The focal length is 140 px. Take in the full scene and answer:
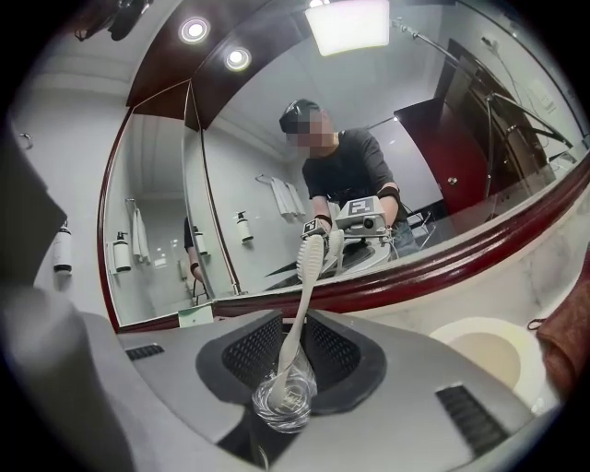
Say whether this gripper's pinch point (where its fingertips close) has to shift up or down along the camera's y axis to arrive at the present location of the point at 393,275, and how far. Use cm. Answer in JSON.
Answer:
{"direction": "up", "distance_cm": 2.2}

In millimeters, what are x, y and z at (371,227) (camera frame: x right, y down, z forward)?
(136, -21, 236)

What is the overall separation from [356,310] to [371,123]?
214.6 centimetres

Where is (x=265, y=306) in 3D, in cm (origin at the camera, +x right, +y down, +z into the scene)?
(-4.0, 8.9, 16.8)

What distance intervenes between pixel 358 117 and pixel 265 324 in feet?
6.79

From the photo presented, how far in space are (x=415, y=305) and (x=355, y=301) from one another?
0.05 m

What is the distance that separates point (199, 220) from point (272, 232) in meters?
0.51

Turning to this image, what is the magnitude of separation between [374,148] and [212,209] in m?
0.84

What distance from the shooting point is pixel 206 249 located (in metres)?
0.61

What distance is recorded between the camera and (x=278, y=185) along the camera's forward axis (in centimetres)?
124.3

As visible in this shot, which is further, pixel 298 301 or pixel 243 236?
pixel 243 236

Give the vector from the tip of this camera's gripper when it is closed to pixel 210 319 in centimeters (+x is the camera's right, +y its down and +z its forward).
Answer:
(-12.7, 7.3, 7.1)

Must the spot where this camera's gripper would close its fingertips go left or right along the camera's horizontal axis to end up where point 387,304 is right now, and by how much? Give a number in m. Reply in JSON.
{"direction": "right", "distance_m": 0.084}

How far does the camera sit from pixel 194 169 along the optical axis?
632 mm

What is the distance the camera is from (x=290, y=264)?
107.7cm

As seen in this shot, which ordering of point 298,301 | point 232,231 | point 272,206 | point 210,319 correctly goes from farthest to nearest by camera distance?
1. point 272,206
2. point 232,231
3. point 210,319
4. point 298,301

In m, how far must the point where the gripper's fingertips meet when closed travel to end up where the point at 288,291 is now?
0.05

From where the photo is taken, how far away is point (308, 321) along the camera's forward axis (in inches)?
3.75

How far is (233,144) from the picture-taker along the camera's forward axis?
976 millimetres

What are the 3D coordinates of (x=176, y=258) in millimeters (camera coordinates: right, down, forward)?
(-1310, 220, 1224)

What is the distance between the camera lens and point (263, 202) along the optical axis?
1047 mm

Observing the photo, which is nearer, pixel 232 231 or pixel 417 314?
pixel 417 314

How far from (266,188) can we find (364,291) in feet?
3.94

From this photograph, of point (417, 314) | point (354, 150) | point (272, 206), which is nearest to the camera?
point (417, 314)

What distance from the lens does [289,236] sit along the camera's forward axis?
1193 mm

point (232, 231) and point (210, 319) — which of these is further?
point (232, 231)

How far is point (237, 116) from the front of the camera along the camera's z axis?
2.972 ft
